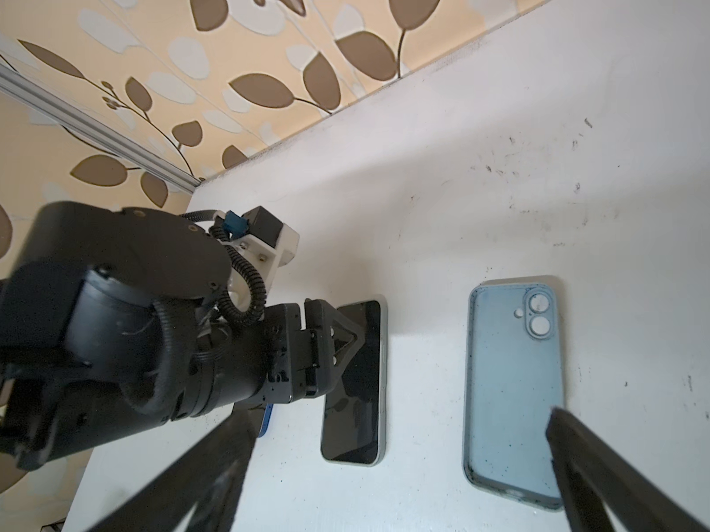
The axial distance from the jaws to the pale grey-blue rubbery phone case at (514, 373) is 12 cm.
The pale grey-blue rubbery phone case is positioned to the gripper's right.
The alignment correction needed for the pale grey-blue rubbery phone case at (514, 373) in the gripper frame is 9 cm to the right and 10 cm down.
